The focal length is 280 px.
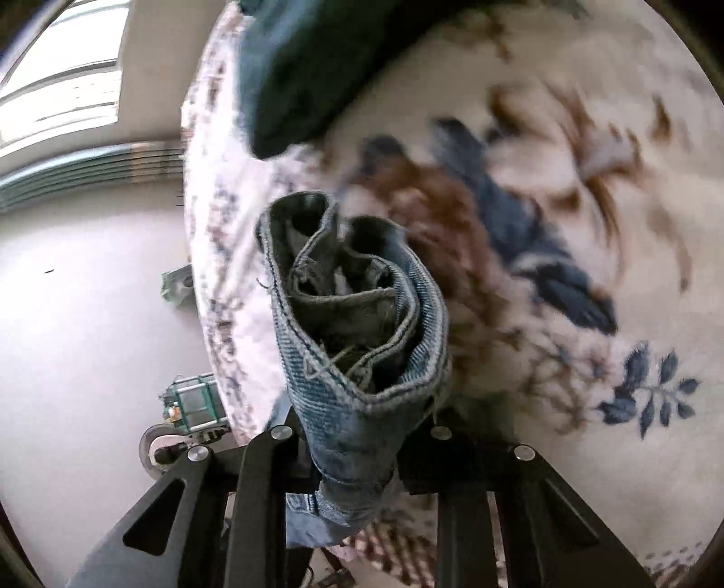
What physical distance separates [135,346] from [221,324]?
5.201 ft

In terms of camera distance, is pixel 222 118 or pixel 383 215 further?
pixel 222 118

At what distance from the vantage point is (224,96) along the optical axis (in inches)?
21.88

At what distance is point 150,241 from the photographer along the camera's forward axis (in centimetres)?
183.6

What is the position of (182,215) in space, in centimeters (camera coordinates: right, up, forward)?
(-156.8, 83.5, 205.3)

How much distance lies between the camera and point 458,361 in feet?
0.681

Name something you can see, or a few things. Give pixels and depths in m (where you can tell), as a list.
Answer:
- window [59,77]
- bedspread [566,226]: 0.132 m

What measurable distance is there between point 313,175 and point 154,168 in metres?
2.346

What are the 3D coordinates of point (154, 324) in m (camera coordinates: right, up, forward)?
(-1.580, -0.126, 1.757)

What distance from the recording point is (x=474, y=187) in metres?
0.175

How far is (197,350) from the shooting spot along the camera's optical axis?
1937 mm

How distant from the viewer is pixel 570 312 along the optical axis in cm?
13.8

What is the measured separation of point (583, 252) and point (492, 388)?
0.389ft

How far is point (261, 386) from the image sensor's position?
1.785 feet

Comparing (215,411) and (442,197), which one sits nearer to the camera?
(442,197)

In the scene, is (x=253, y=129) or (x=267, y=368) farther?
(x=267, y=368)

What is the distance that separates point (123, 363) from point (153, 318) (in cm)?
44.5

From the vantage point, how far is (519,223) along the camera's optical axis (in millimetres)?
156
